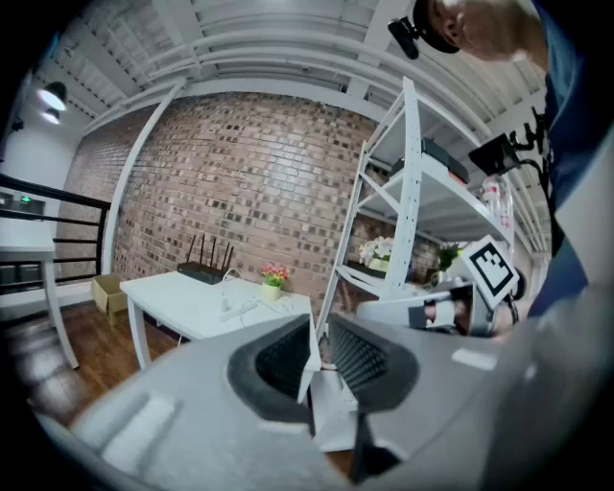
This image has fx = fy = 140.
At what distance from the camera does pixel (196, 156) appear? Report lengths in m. 0.879
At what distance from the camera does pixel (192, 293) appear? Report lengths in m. 0.496
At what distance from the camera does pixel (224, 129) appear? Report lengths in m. 0.897
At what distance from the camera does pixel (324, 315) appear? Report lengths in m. 0.866
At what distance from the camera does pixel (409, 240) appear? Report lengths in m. 0.340
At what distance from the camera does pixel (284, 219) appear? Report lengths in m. 0.928
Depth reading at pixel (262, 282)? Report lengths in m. 0.909
